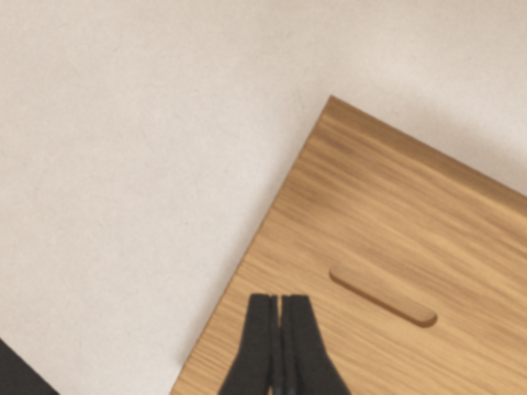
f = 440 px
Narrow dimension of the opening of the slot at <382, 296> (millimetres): 9
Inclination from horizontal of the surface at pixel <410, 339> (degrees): 0
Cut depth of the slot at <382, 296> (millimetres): 4
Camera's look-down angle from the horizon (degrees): 63
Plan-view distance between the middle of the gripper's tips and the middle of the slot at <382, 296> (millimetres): 36
